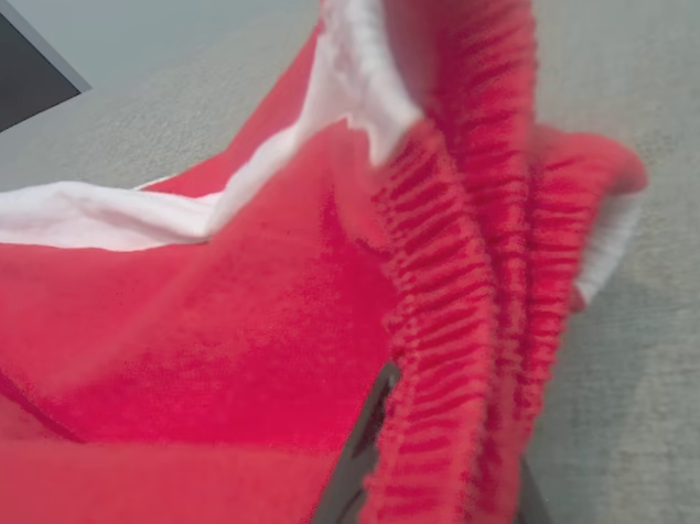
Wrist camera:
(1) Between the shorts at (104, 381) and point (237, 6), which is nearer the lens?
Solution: The shorts at (104, 381).
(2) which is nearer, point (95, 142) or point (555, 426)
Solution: Point (555, 426).
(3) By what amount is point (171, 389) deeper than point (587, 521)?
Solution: 3.9 centimetres.
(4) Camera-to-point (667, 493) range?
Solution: 8.2 centimetres.
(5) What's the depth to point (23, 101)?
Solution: 118.0 centimetres.
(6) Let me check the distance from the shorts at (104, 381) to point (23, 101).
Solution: 125.2 centimetres.
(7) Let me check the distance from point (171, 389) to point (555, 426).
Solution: 8.2 centimetres.
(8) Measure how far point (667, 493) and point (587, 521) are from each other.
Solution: 1.4 centimetres.
